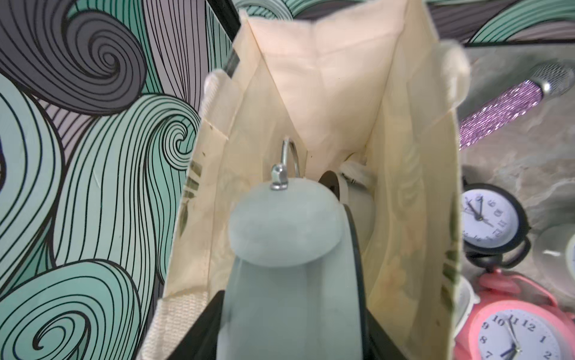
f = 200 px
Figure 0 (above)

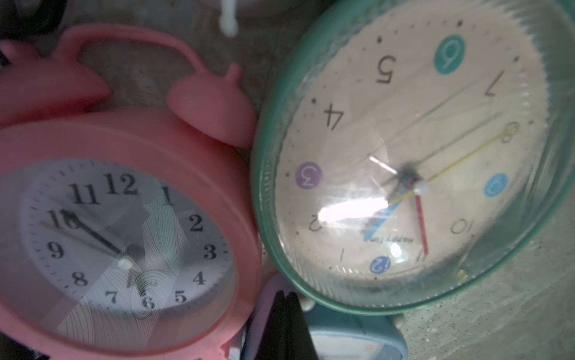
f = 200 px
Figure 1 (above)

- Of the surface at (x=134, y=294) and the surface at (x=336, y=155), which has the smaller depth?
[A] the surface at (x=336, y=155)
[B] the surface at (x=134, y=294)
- [A]
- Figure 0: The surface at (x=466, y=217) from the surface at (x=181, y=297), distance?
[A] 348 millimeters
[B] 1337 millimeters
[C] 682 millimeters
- [A]
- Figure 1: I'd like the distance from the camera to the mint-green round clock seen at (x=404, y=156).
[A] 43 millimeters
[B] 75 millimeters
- [B]
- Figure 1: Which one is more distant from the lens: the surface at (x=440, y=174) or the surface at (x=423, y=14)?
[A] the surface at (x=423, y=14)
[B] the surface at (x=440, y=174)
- [B]
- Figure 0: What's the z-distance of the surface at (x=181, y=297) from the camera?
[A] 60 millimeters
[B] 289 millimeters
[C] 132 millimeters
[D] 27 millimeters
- [C]
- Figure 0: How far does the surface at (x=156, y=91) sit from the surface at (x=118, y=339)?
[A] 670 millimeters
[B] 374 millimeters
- [B]
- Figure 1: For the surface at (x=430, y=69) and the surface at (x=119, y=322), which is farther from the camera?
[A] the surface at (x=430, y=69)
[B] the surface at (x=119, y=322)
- [B]
